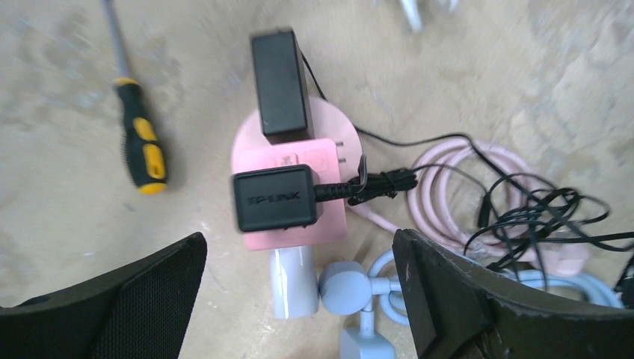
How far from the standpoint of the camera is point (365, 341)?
225 mm

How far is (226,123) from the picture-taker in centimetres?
28.0

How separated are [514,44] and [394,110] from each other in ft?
0.39

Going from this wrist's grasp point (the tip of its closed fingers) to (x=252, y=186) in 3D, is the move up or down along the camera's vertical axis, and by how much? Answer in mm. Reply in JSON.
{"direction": "up", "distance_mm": 22}

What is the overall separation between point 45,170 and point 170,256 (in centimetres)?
26.5

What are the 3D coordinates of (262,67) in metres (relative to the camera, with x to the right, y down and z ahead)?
(-0.039, -0.074, 0.206)

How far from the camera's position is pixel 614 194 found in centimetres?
25.7

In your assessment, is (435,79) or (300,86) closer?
(300,86)

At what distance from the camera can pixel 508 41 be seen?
0.896 ft

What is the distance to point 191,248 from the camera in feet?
0.42

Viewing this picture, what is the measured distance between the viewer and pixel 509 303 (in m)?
0.07

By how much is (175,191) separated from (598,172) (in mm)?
353

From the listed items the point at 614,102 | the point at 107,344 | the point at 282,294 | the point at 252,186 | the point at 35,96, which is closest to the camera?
the point at 107,344

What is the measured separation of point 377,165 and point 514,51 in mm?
153

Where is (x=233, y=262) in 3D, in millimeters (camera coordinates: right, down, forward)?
(-74, 67, 268)

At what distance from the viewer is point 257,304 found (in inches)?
10.37

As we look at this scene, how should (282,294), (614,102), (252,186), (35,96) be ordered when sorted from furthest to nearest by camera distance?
(35,96) → (614,102) → (282,294) → (252,186)

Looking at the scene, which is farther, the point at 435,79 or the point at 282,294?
the point at 435,79

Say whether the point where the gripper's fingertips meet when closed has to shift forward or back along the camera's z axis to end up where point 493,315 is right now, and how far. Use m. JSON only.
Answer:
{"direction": "back", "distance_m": 0.079}

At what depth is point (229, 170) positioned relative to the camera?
10.85 inches

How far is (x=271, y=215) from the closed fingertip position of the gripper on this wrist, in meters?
0.02

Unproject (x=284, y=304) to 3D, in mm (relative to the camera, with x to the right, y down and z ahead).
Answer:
(-22, 72, 190)

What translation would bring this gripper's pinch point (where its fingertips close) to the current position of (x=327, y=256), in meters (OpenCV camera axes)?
(0.013, 0.037, 0.116)

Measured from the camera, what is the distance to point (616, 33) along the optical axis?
0.882 feet

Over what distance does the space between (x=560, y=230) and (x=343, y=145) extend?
171mm

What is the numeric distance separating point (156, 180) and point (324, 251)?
0.14 metres

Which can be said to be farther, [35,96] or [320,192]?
[35,96]
